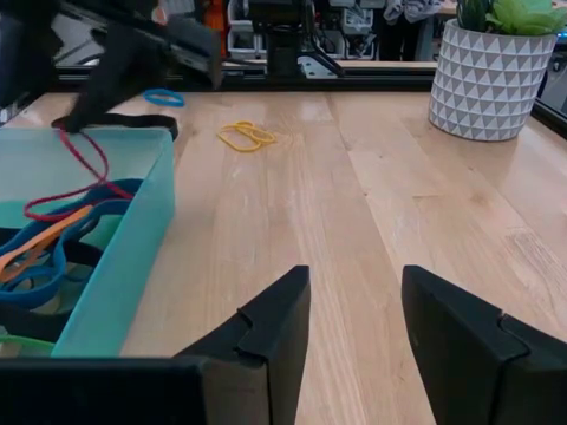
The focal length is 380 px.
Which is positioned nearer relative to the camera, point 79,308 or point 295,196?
point 79,308

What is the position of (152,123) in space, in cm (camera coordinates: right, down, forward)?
(-16.2, -11.2, 49.5)

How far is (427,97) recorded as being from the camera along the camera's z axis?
60.1 cm

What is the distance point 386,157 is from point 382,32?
194.1 centimetres

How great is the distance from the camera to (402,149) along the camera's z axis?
45.2cm

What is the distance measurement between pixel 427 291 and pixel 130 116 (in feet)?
1.617

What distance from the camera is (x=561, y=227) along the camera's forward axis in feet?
1.065

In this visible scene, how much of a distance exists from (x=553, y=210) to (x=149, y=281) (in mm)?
365

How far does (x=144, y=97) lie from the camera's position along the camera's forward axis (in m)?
0.584

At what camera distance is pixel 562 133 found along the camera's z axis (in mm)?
481

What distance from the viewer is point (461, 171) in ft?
1.333

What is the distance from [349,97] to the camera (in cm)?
59.8

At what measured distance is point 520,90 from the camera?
16.78 inches

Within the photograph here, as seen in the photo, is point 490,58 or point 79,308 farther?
point 490,58

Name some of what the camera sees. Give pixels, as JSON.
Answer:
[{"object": "red rubber band", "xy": [85, 159]}]

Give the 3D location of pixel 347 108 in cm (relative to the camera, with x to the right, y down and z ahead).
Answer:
(9.6, -15.4, 56.0)

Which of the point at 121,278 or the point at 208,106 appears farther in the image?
the point at 208,106

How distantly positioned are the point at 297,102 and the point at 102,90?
0.354 m
